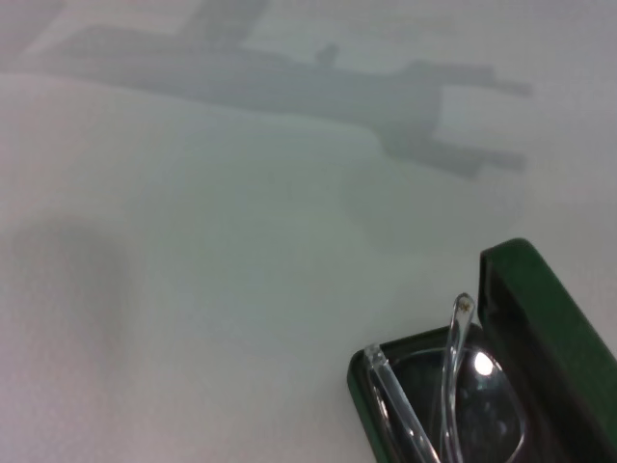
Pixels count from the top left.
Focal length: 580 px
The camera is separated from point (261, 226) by 30.8 cm.
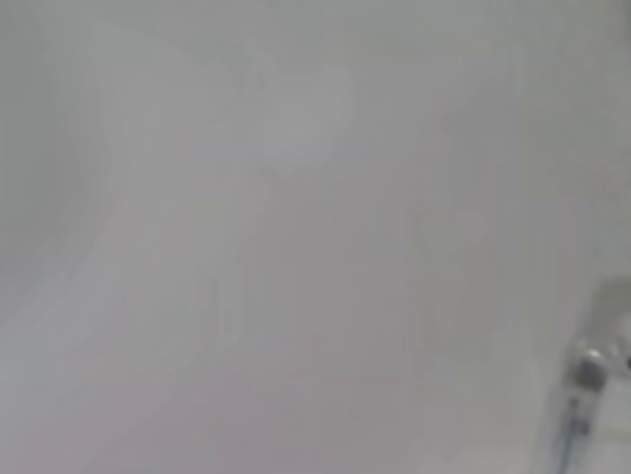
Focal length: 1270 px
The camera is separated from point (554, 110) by 24.2 cm.
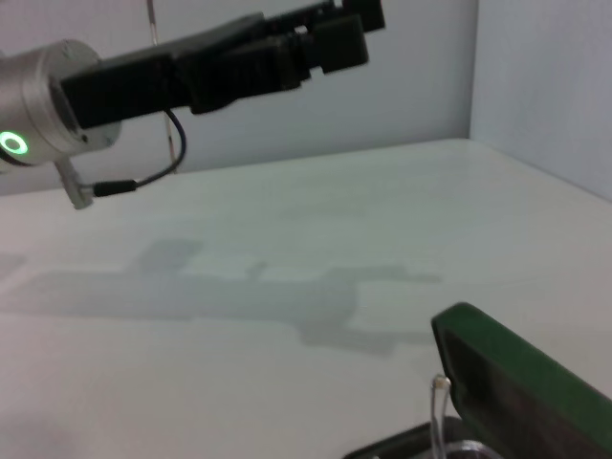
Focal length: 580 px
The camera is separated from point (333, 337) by 36.6 cm.
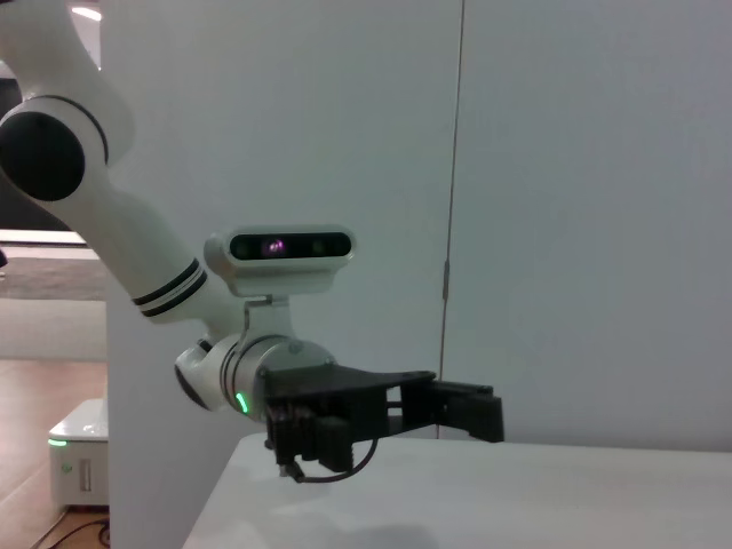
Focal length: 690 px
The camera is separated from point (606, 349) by 78.3 cm.
